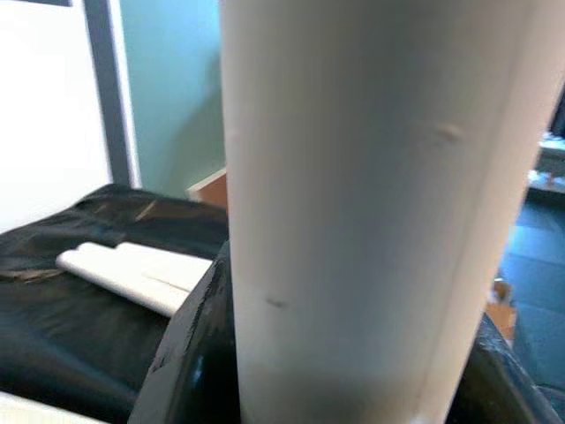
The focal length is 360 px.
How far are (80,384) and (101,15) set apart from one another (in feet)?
2.469

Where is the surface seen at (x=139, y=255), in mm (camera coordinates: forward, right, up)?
(506, -215, -65)

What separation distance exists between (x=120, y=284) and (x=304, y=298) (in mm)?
462

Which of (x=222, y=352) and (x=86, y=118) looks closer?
(x=222, y=352)

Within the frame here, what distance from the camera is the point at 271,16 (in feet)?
0.134

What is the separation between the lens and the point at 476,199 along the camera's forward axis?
47mm

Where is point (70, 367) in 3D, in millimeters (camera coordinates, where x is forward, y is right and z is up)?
(341, -214, -153)

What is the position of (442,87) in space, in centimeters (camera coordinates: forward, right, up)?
(4.0, 1.7, 1.4)

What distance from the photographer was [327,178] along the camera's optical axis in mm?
46

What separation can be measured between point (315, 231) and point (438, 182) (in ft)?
0.055

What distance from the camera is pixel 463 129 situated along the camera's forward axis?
0.137 feet

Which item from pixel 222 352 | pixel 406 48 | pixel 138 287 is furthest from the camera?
pixel 138 287

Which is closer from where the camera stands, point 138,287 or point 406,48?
point 406,48

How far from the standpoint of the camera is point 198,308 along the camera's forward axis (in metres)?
0.065

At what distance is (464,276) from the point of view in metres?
0.053

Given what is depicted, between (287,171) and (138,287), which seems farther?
(138,287)

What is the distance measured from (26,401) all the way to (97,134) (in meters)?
0.648

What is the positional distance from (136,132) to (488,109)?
39.94 inches

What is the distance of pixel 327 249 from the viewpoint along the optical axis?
0.163 feet

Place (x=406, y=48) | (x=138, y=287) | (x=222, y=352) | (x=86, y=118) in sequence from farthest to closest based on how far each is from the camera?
(x=86, y=118) → (x=138, y=287) → (x=222, y=352) → (x=406, y=48)

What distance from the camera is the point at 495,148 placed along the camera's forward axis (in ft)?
0.145

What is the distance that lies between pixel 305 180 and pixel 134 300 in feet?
1.514

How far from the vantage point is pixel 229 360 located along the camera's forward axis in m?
0.062
